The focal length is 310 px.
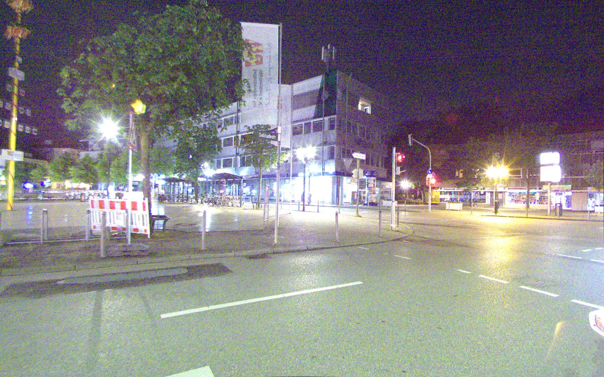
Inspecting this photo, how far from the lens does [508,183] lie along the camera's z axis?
48.1 meters

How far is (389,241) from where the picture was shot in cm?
955

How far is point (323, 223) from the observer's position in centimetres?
1342

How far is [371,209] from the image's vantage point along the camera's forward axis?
26588 millimetres

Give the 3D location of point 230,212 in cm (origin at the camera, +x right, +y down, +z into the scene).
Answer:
(-425, 118, 1778)

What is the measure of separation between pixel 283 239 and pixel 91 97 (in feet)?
20.8

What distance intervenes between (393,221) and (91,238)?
13010 millimetres

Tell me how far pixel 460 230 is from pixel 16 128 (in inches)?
992

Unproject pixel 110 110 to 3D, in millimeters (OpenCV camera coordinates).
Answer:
(-5501, -2202, 8781)

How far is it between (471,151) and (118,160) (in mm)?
56303

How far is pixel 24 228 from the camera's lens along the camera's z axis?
9.73 metres

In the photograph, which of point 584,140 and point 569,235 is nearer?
point 569,235

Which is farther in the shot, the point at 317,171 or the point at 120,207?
the point at 317,171

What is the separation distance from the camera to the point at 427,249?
822 cm

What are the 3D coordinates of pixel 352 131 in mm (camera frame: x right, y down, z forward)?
(6583, -7810, 42345)

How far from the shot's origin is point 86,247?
704 cm

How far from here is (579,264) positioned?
22.1 feet

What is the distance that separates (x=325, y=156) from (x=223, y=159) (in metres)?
23.2

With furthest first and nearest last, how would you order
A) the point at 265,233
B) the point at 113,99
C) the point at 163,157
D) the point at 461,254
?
the point at 163,157, the point at 265,233, the point at 113,99, the point at 461,254

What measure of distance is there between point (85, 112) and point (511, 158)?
43035 millimetres

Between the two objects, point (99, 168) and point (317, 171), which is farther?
point (99, 168)

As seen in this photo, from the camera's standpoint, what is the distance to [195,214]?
53.0 ft

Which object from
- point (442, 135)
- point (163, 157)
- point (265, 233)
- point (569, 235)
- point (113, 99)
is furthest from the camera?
point (442, 135)
